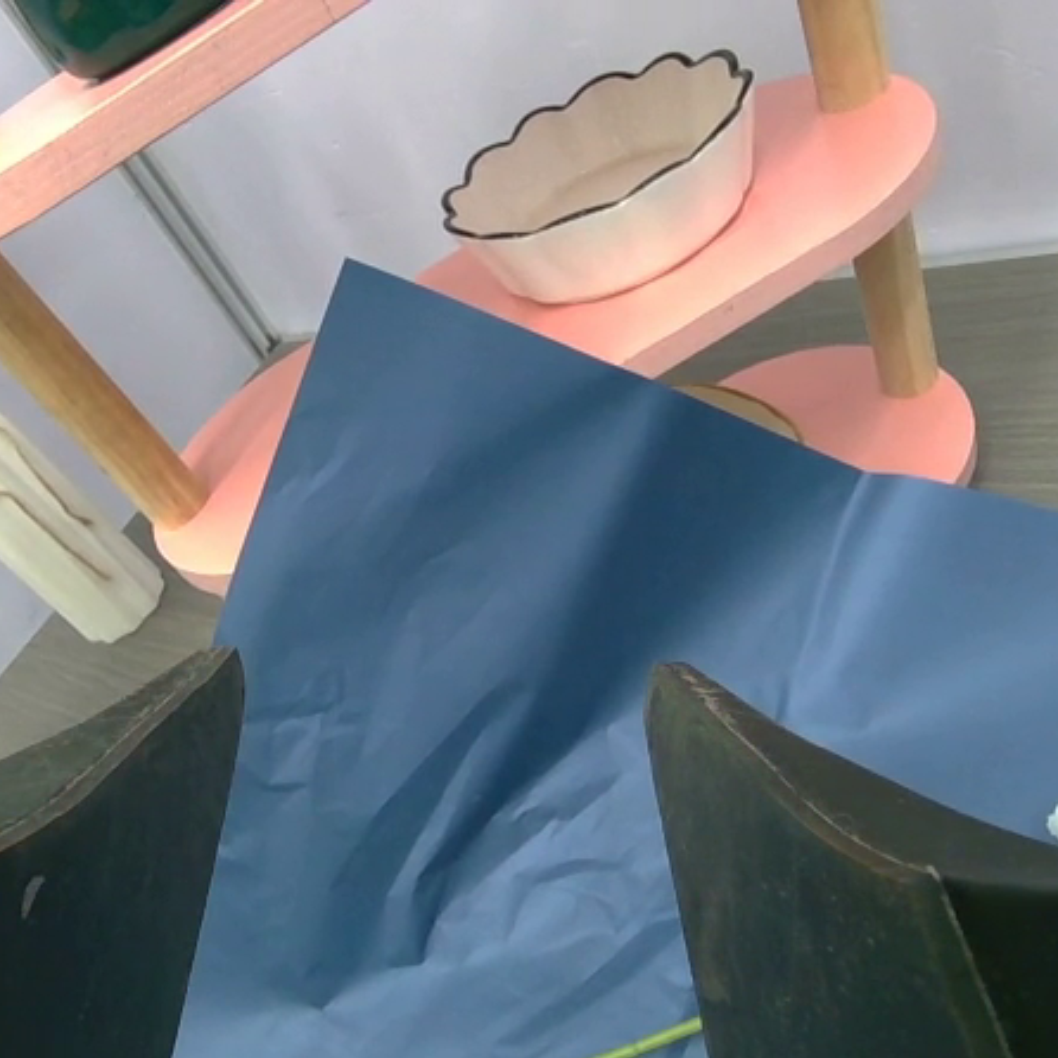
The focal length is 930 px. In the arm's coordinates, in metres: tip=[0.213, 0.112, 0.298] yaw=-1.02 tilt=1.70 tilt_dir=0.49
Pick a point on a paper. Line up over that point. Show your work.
Paper: at (504, 523)
Where the gripper would land: below the image
Offset right in the image: about -0.036 m
Offset up in the image: about 0.192 m
Image right, in the arm's axes = (cos(yaw), sin(yaw)) = (cos(-1.02), sin(-1.02)) = (0.523, -0.852)
Image up, in the arm's axes = (-sin(yaw), cos(yaw)) = (0.852, 0.523)
Move = offset right * image right + offset up * image up = -0.036 * (0.523, -0.852) + 0.192 * (0.852, 0.523) = (0.145, 0.131) m
Goal = tip + move = (0.213, 0.112) + (0.145, 0.131) = (0.358, 0.243) m
Length of the move = sqrt(0.145^2 + 0.131^2) = 0.195 m
Already lined up (within 0.02 m)? 0.195 >= 0.02, so no
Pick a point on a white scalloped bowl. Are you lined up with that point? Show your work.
White scalloped bowl: at (667, 131)
Where the gripper would land: below the image
Offset right in the image: about 0.080 m
Offset up in the image: about 0.364 m
Image right, in the arm's axes = (cos(yaw), sin(yaw)) = (cos(-1.02), sin(-1.02)) = (0.523, -0.852)
Image up, in the arm's axes = (-sin(yaw), cos(yaw)) = (0.852, 0.523)
Move = offset right * image right + offset up * image up = 0.080 * (0.523, -0.852) + 0.364 * (0.852, 0.523) = (0.352, 0.122) m
Goal = tip + move = (0.213, 0.112) + (0.352, 0.122) = (0.565, 0.234) m
Length of the move = sqrt(0.352^2 + 0.122^2) = 0.373 m
Lined up (within 0.02 m)? 0.373 >= 0.02, so no
